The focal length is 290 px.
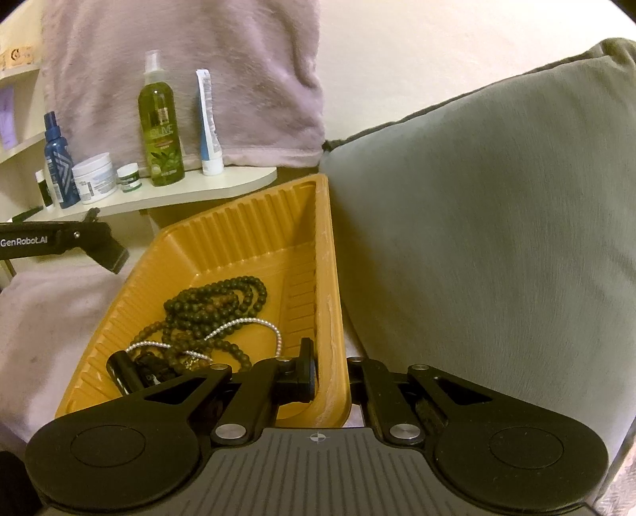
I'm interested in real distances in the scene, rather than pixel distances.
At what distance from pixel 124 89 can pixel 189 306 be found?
0.31 m

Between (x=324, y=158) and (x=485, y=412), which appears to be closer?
(x=485, y=412)

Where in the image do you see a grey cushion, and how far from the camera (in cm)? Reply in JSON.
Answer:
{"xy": [496, 222], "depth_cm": 13.8}

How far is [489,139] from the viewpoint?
13.9cm

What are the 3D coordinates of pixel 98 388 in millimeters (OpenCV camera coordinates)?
(-154, 79, 155)

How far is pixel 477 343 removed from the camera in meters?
0.15

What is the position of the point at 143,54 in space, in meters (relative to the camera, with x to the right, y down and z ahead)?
(-0.223, -0.283, 0.251)

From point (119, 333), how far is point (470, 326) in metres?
0.25

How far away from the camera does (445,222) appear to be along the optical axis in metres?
0.17

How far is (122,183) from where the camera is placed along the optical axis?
323 millimetres

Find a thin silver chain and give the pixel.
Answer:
(251,320)

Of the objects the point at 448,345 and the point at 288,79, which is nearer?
the point at 448,345

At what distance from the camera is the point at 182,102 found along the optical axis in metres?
0.30

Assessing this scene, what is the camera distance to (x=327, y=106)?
0.38 meters

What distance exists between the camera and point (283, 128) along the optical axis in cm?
34.7

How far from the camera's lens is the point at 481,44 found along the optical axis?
308 mm

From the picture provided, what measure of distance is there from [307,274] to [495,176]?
0.17 meters

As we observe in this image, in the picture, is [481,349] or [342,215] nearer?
[481,349]

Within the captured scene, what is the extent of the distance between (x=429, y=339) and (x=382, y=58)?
0.38m
